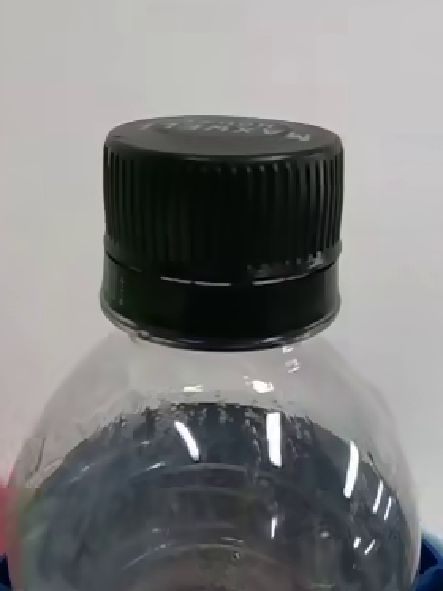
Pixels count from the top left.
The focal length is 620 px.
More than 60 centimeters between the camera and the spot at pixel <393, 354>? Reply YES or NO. NO.
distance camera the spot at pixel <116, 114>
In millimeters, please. 322 millimeters.
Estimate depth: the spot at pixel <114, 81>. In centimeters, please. 31.9 centimeters.
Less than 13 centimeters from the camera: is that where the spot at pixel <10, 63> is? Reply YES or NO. NO.
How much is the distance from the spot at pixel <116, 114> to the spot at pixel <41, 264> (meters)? 0.085 meters.
